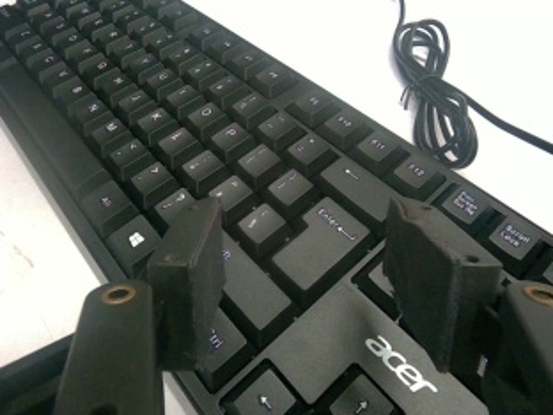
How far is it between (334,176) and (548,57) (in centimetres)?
17.9

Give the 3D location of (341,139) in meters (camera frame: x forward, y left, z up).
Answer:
(0.163, -0.027, 0.029)

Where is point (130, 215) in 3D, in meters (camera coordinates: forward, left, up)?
(0.150, 0.057, -0.003)

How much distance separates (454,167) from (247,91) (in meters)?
0.101

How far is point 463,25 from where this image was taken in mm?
252

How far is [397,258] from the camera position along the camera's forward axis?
0.093 m

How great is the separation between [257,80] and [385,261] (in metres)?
0.120

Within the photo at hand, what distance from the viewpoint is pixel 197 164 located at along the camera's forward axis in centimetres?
15.8

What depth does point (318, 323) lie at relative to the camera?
4.87 inches

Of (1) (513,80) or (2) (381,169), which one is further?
(1) (513,80)

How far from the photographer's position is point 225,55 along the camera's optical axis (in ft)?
0.664

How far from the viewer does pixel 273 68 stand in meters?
0.192

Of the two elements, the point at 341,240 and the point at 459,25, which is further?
the point at 459,25

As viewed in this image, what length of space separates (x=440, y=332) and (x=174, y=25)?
0.715 feet

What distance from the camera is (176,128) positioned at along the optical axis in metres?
0.175

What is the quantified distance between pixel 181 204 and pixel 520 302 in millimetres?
115

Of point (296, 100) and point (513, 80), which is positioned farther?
point (513, 80)

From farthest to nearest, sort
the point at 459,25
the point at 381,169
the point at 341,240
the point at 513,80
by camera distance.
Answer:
1. the point at 459,25
2. the point at 513,80
3. the point at 381,169
4. the point at 341,240

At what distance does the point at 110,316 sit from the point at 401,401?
8.8cm

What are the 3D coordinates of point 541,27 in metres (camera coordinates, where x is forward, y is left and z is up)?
(0.249, -0.171, 0.116)

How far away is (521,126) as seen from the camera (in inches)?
7.76

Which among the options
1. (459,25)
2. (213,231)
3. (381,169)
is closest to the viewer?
(213,231)

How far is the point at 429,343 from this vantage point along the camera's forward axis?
0.080 m
